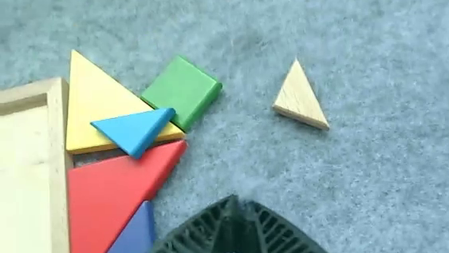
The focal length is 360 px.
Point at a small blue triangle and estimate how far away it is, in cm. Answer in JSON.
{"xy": [133, 132], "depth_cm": 19.6}
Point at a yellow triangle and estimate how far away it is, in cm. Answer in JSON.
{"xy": [98, 97], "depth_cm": 21.5}
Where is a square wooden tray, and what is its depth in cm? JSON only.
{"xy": [36, 162], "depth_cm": 21.2}
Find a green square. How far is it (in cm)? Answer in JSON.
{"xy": [183, 88], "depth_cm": 21.2}
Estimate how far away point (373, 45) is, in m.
0.220
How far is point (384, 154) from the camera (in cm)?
19.9
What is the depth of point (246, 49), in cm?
22.8
